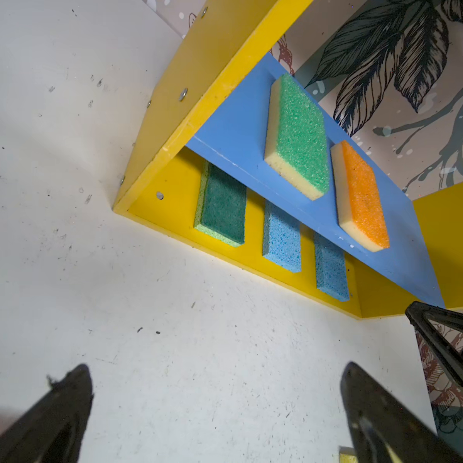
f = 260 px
<question>If this image were rotated 180 degrees, on which side of the green sponge at <223, 193> would the orange sponge at <362, 222> be, right or left? Answer in JSON.</question>
<answer>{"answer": "left"}</answer>
<question>If the picture were gradually cropped from its left side, which of the blue sponge at <282, 249> or the orange sponge at <362, 222> would survive longer? Answer in JSON.</question>
<answer>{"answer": "the orange sponge"}</answer>
<question>If a fog effect that thickens with distance were added to this image, which of the orange sponge at <362, 222> or the blue sponge at <282, 249> would stay more clearly visible? Answer in JSON.</question>
<answer>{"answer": "the orange sponge"}</answer>
<question>Considering only the orange sponge at <362, 222> and the blue sponge at <282, 249>, is the orange sponge at <362, 222> in the foreground or the background? Answer in JSON.</question>
<answer>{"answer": "the foreground"}</answer>
